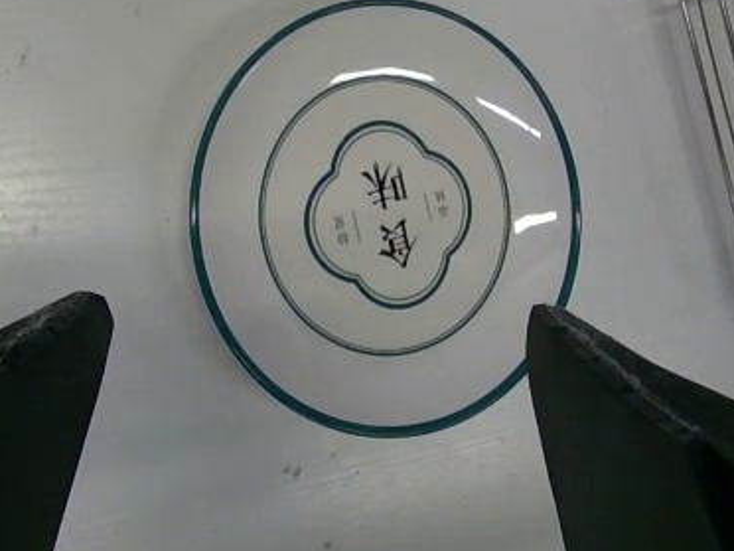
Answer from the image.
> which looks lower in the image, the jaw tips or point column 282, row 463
point column 282, row 463
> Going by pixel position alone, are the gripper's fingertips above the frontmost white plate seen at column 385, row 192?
no
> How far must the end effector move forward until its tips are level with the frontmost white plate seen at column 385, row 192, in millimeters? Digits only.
168
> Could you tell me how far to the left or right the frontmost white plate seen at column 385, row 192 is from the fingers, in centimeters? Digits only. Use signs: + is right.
2.5
